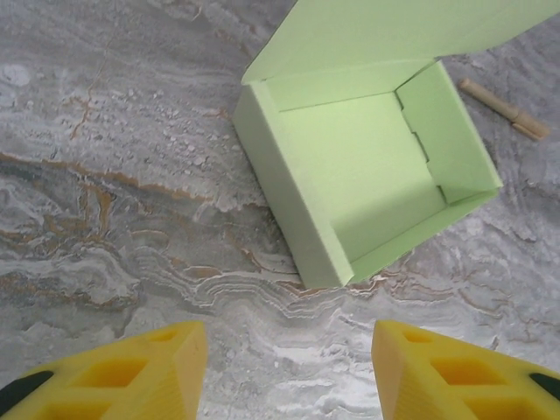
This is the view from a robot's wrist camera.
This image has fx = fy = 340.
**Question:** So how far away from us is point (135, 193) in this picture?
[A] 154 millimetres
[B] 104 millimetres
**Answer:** A

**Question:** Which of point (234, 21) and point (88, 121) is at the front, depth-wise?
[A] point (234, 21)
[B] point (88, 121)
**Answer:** B

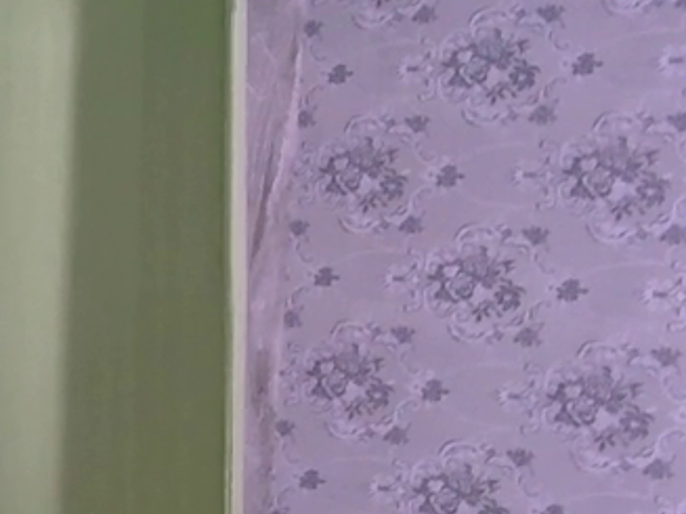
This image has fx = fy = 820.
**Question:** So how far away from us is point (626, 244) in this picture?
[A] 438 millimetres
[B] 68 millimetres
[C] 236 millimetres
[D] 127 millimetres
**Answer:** A

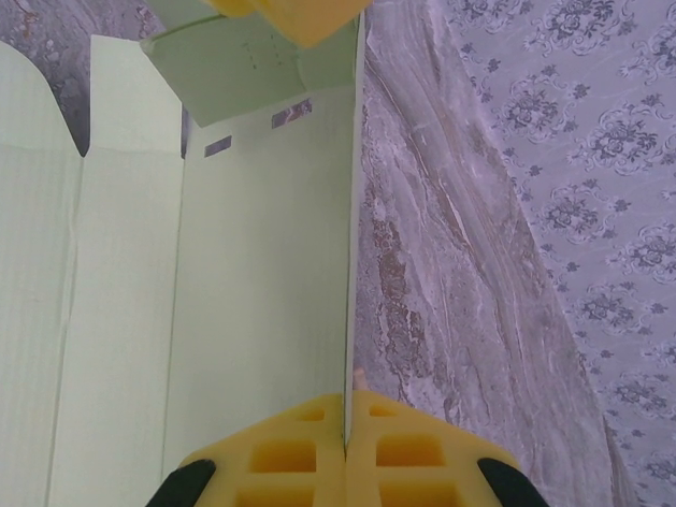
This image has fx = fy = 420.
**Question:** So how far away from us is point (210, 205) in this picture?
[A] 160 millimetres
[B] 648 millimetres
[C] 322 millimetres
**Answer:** A

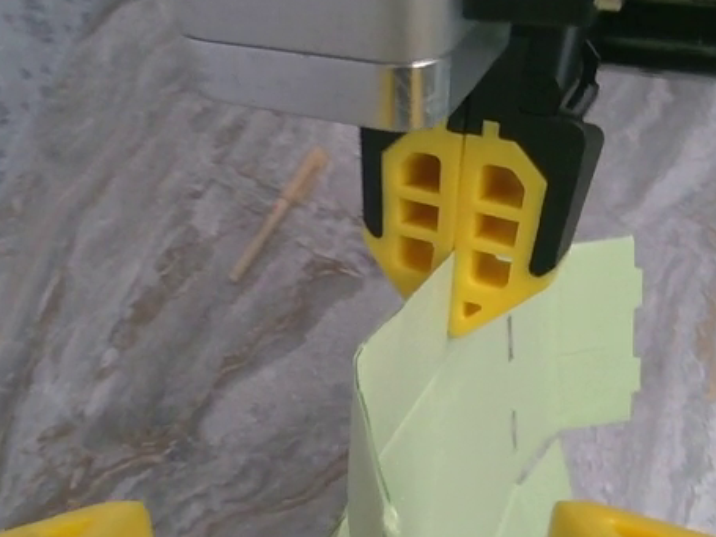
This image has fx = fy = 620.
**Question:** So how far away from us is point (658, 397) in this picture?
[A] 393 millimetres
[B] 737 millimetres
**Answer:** A

